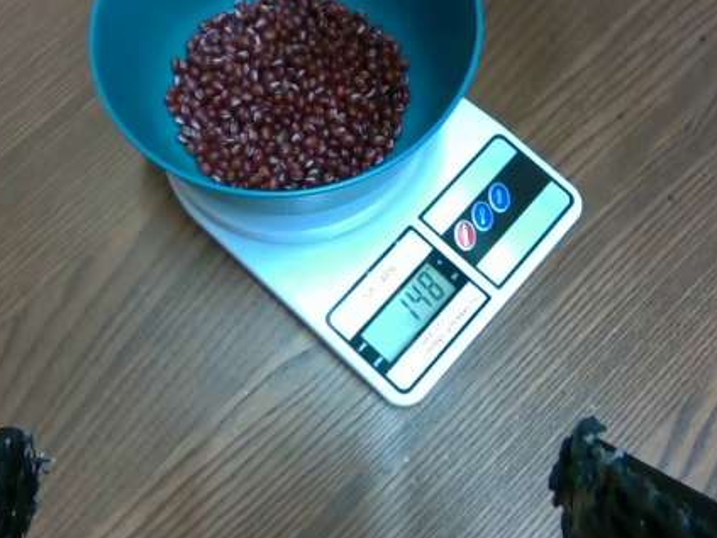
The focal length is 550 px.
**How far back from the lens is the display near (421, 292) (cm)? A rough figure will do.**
about 28 cm

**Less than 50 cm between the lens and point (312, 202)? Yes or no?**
yes

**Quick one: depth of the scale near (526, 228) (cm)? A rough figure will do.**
about 30 cm

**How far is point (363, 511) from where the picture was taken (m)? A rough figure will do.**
about 0.27 m

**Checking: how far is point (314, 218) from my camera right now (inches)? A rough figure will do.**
about 10 in

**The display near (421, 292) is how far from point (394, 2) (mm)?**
about 151 mm

